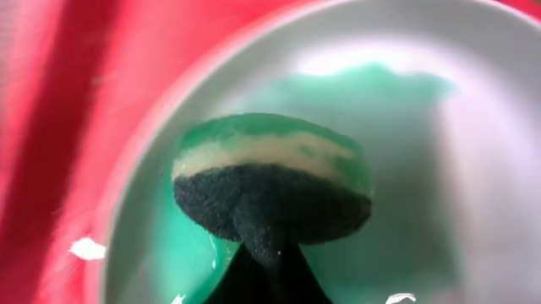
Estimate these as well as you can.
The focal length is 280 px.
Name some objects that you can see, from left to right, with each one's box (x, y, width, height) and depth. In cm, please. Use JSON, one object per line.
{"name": "white plate", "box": [105, 0, 436, 304], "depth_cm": 10.0}
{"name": "green paint", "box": [180, 113, 179, 37], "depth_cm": 8.7}

